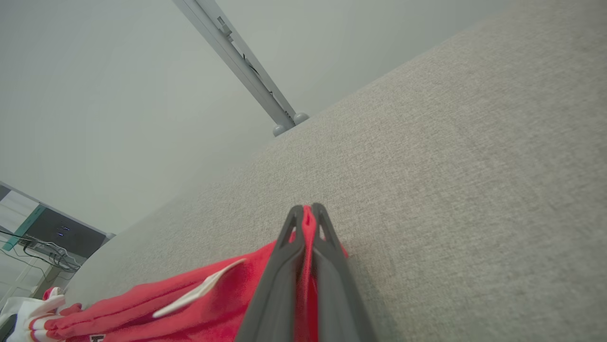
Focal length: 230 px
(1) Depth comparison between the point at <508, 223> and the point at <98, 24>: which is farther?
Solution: point at <98, 24>
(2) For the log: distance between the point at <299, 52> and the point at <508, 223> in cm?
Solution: 54.2
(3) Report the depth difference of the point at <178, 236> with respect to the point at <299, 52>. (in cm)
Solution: -25.2
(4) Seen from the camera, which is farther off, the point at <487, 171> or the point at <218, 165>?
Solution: point at <218, 165>
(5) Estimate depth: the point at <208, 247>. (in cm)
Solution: 22.1
